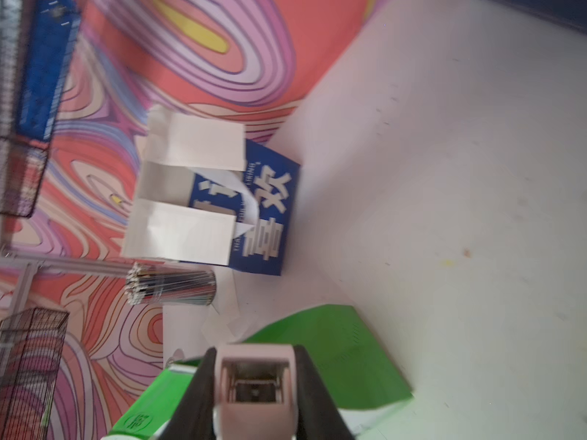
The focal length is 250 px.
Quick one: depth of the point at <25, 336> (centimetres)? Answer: About 52.8cm
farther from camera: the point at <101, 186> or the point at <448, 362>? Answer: The point at <101, 186>
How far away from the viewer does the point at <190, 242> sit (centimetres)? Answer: About 32.9cm
